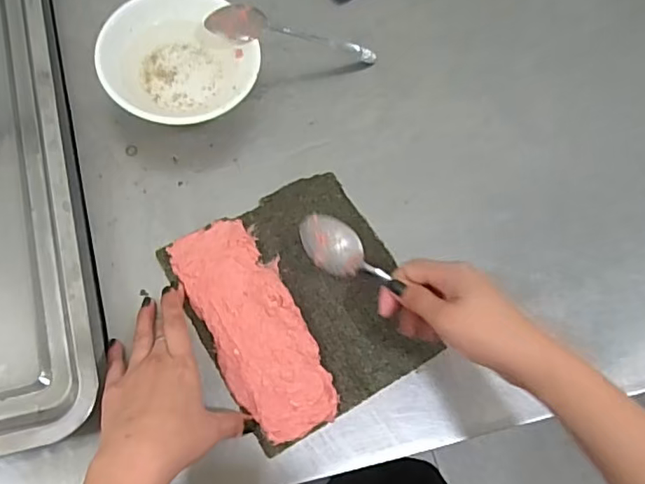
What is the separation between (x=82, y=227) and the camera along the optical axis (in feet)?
1.516

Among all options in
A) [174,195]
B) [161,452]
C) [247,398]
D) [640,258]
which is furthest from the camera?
[640,258]

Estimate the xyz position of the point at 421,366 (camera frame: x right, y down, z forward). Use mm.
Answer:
(80, 105, 476)

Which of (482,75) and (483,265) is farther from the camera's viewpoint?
(482,75)

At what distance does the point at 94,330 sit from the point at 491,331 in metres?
0.302

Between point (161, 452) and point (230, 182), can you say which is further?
point (230, 182)

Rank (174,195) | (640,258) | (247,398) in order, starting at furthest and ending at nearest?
(640,258)
(174,195)
(247,398)

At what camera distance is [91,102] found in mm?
511

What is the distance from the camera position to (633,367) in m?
0.506

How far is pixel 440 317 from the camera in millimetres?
389

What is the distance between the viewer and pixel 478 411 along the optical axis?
18.64 inches

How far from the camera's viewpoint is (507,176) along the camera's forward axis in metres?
0.556

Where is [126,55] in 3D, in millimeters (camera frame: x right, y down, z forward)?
(-187, -176, 505)

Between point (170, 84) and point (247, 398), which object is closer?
point (247, 398)

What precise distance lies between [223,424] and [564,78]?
1.534 feet

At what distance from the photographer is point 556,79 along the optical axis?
23.19 inches

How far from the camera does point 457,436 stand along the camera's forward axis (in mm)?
465

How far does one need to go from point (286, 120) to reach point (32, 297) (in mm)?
285

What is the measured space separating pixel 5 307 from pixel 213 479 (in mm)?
223

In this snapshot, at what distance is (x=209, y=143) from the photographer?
51.7cm

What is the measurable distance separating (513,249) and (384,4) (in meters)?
0.290

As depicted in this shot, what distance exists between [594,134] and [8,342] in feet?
1.856

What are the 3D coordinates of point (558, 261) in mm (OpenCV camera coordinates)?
(209, 19, 537)
